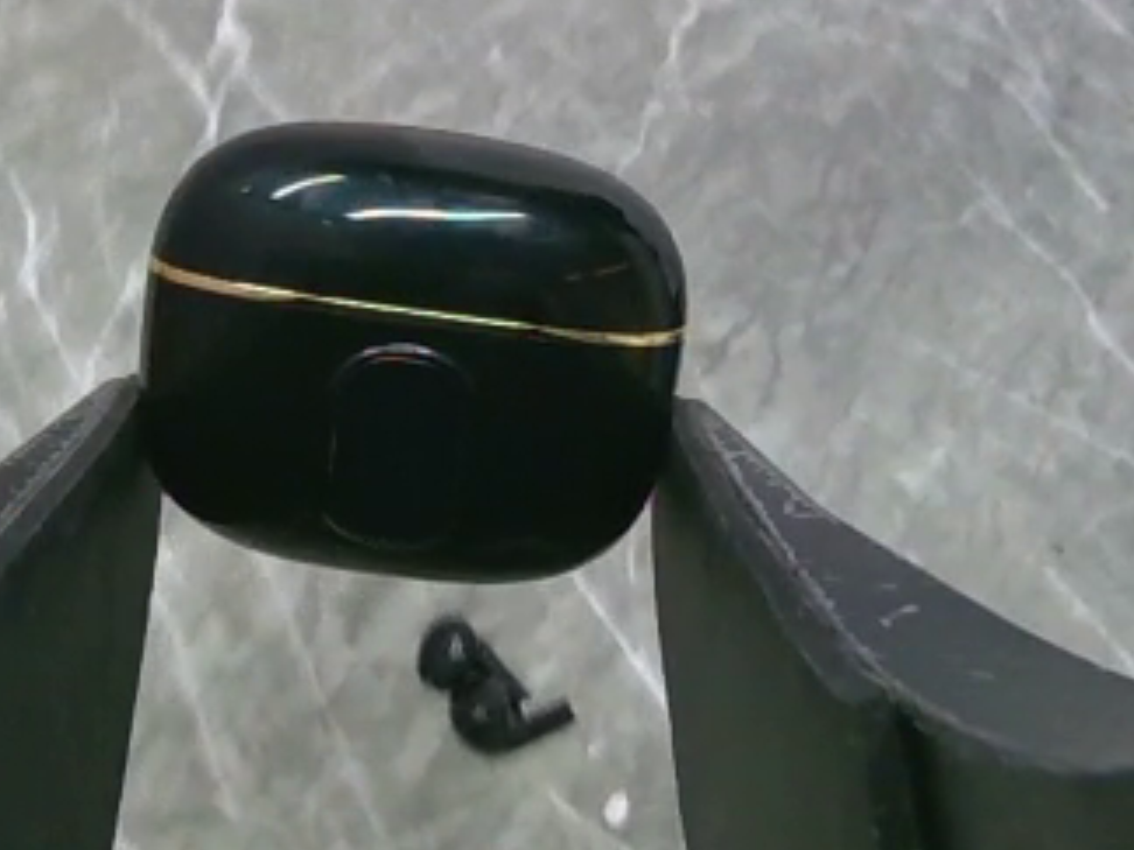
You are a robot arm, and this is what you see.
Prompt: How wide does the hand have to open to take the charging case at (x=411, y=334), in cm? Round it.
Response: 5 cm

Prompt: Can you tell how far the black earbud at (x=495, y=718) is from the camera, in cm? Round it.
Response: 33 cm

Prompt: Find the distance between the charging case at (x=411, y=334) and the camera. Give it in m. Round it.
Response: 0.13 m

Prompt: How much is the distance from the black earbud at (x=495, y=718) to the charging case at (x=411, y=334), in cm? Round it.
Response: 23 cm

